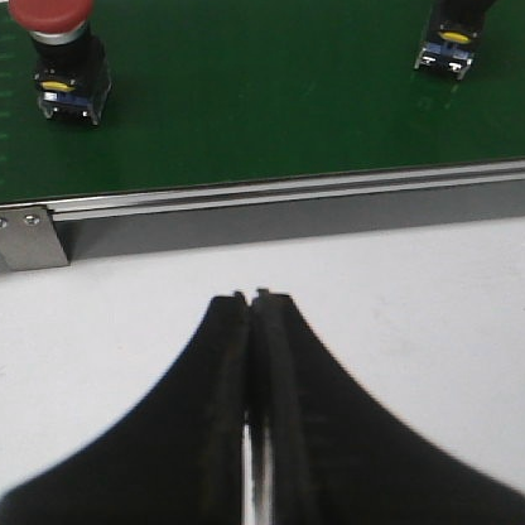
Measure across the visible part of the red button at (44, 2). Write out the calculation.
True size ≈ 3.7 cm
Edge pixels: (9, 2), (92, 2)
Apparent size = 92 - 9 = 83 px
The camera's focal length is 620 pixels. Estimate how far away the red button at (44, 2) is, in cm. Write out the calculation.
Depth = focal length * true size / apparent size = 620 * 3.7 / 83 = 27.6 cm
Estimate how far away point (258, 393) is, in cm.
10.3
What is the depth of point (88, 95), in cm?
32.1
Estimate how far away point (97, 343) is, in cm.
34.8
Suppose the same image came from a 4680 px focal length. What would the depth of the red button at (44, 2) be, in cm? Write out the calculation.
Depth = focal length * true size / apparent size = 4680 * 3.7 / 83 = 208.6 cm
